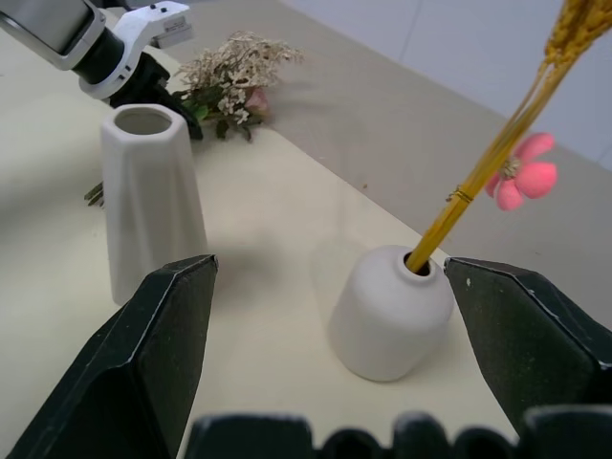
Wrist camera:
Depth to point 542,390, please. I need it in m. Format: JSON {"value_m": 0.066}
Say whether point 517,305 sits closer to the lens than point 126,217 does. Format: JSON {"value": true}
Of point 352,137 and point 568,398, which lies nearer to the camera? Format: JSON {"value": "point 568,398"}
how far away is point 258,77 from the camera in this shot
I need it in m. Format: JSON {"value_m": 0.471}
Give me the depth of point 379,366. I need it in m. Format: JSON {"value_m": 0.267}
